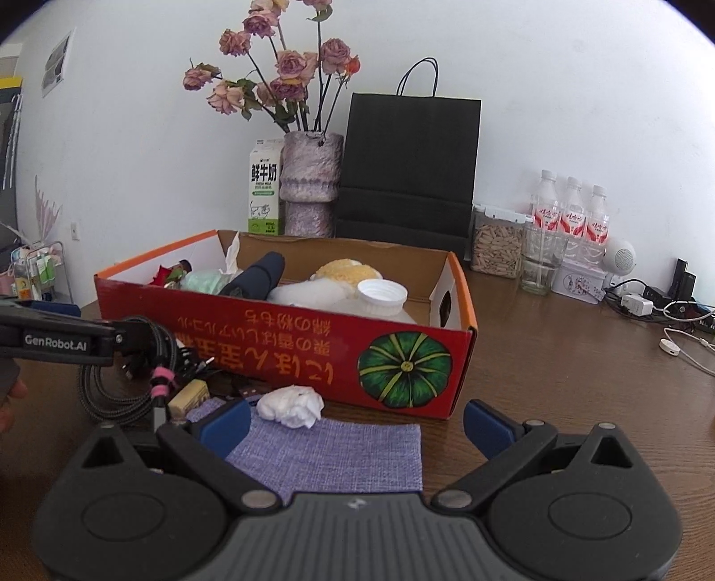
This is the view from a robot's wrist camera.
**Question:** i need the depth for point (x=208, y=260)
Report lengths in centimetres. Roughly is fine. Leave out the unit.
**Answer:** 41

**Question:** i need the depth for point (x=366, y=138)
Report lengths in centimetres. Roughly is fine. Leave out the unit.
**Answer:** 56

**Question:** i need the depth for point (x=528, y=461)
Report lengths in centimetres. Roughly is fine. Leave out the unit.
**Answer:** 7

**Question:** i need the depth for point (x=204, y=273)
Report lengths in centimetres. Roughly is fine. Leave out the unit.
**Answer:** 30

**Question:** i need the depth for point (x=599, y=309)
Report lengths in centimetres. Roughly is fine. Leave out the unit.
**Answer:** 48

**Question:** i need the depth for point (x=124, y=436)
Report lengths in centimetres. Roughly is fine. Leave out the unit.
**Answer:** 7

